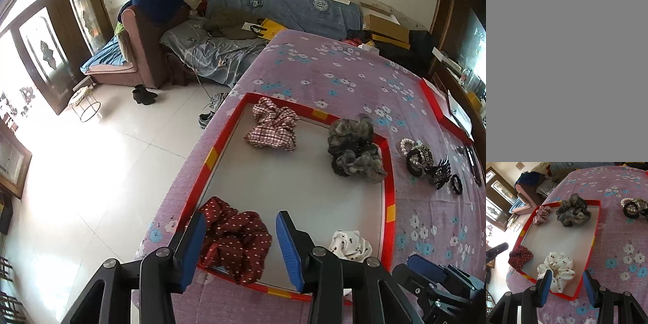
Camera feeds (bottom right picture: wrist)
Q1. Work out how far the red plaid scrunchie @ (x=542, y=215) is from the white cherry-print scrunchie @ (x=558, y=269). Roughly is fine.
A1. 0.20 metres

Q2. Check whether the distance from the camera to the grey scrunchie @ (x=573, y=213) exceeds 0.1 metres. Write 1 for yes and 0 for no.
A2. 1

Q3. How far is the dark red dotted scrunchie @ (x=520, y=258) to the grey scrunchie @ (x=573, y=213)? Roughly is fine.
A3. 0.19 metres

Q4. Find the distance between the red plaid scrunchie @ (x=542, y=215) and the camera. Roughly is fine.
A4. 0.28 metres

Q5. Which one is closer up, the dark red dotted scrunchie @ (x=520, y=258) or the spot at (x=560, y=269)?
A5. the spot at (x=560, y=269)

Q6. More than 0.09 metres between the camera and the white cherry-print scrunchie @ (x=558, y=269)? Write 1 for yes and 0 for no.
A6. 1

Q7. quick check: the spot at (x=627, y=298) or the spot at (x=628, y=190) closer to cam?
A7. the spot at (x=627, y=298)

